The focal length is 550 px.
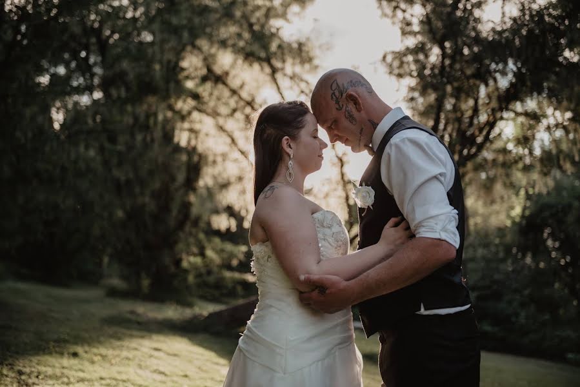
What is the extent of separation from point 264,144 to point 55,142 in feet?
19.4

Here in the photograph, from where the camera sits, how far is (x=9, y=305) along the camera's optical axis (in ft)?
30.8

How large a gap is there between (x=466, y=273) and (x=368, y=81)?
9.84 metres

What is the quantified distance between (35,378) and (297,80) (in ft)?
19.2

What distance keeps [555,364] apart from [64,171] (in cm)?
909

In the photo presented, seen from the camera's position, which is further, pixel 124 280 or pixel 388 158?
pixel 124 280

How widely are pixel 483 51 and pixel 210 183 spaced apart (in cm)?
608

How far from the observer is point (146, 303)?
1288 cm

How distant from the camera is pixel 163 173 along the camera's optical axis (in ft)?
38.7

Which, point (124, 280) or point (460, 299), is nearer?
point (460, 299)

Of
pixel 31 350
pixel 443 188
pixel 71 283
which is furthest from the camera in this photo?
pixel 71 283

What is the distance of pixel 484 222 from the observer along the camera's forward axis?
13023mm

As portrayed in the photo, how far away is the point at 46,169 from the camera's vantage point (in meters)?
7.65

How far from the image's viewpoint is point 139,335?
27.5ft

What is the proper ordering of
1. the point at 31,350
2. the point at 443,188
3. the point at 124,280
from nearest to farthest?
the point at 443,188
the point at 31,350
the point at 124,280

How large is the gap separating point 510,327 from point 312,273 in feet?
35.2

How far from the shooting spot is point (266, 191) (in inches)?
99.3

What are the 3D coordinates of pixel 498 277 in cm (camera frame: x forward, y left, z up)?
(1240, -473, -190)

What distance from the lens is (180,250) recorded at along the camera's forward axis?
526 inches

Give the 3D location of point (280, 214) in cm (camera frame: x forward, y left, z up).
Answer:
(238, 4, -9)

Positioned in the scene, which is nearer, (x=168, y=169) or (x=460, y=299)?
(x=460, y=299)

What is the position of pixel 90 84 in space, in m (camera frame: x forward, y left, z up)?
(8.63, 3.15, 1.72)

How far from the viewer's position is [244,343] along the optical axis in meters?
2.58
